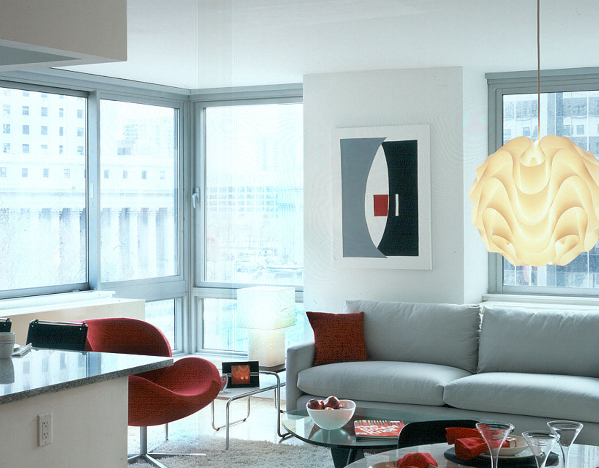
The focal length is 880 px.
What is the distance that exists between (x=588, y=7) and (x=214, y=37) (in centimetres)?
329

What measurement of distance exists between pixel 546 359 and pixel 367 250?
1.50 metres

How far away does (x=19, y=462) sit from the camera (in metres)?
2.64

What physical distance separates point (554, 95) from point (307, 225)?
1862 millimetres

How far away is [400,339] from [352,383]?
52 centimetres

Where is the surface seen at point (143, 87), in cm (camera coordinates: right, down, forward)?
(-109, -102, 635)

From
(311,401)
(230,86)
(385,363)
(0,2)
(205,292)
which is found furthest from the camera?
(205,292)

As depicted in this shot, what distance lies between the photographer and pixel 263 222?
4.36 ft

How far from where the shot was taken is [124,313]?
5673mm

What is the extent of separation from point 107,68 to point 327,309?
7.02ft

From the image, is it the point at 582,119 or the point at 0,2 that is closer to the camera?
the point at 0,2

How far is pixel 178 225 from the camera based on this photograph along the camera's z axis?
6.73 metres

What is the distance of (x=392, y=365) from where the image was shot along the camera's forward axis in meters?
5.09

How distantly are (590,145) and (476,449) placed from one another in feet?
12.2

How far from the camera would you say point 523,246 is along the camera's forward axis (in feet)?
8.86

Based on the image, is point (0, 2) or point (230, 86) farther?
point (0, 2)

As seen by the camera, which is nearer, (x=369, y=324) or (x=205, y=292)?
(x=369, y=324)

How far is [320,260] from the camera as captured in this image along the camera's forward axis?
20.0 feet

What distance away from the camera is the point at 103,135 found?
6.14 meters

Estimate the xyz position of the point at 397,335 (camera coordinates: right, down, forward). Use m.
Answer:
(0.60, 0.62, 5.35)

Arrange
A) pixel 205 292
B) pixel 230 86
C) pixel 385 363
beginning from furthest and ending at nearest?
pixel 205 292 → pixel 385 363 → pixel 230 86

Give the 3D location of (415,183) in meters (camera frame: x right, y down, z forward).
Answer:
(0.75, -0.33, 5.75)

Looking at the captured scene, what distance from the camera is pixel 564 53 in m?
5.06
